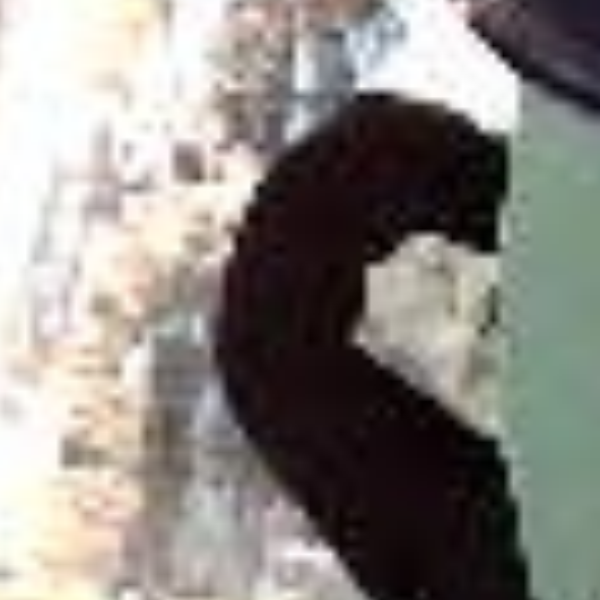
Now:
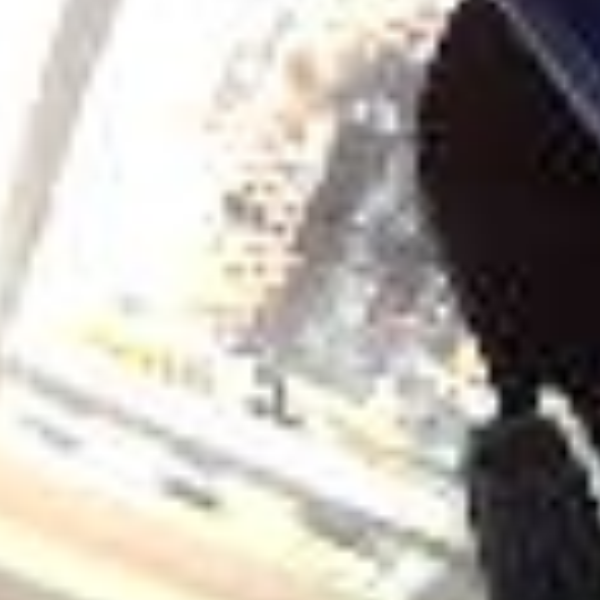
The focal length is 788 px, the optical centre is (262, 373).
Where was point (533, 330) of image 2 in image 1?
[335, 492]
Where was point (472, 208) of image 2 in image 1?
[268, 418]
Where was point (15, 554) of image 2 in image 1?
out of view
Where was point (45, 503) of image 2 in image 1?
out of view
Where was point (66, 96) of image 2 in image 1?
out of view
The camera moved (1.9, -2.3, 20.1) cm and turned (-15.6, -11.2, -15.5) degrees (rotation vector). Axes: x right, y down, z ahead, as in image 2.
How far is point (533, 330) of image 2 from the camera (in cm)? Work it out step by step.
Match in image 1: (335, 492)
Lens distortion: too large to triangulate
Depth by eye ≈ 54.8 cm
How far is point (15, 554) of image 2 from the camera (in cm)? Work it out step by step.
Match in image 1: out of view, so can't triangulate
Depth by eye ≈ 131.8 cm
